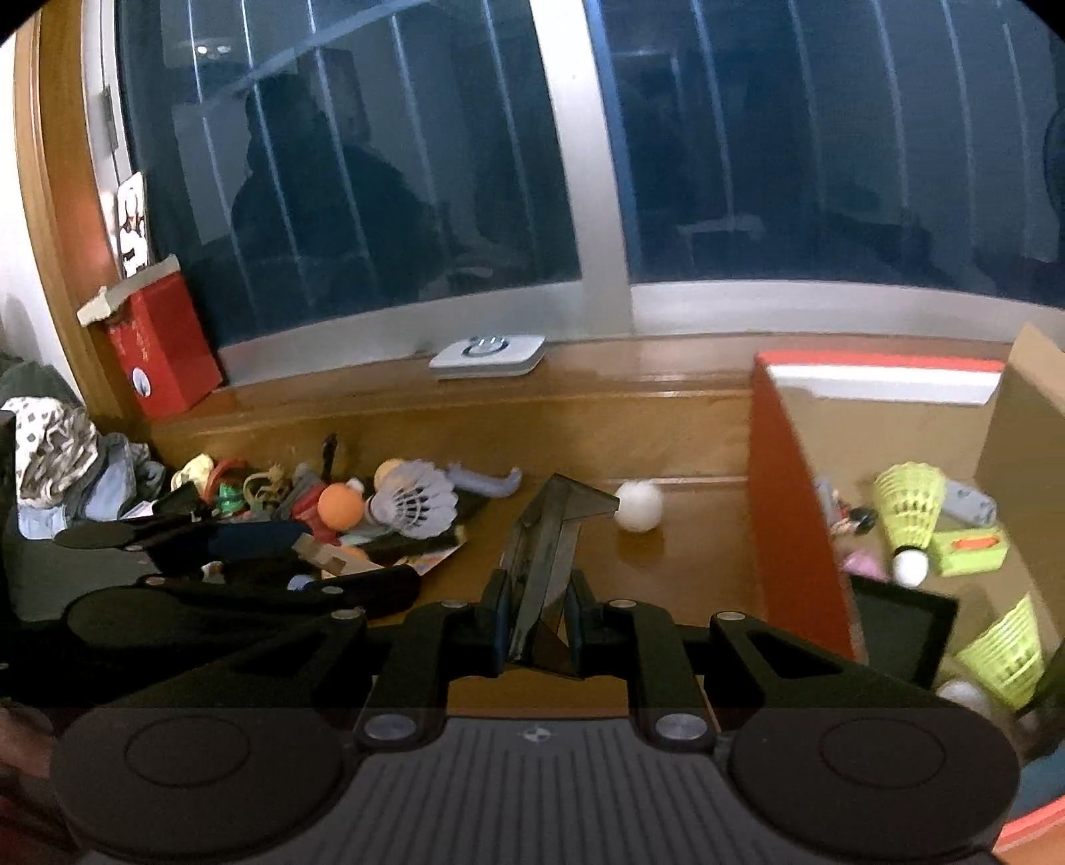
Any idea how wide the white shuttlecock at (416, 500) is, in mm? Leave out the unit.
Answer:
66
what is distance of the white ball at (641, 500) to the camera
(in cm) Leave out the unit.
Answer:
35.5
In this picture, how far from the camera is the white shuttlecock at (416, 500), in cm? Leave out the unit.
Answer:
40.4
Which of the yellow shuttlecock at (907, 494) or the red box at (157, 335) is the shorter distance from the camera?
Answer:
yellow shuttlecock
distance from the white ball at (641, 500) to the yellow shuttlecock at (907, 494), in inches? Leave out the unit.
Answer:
8.0
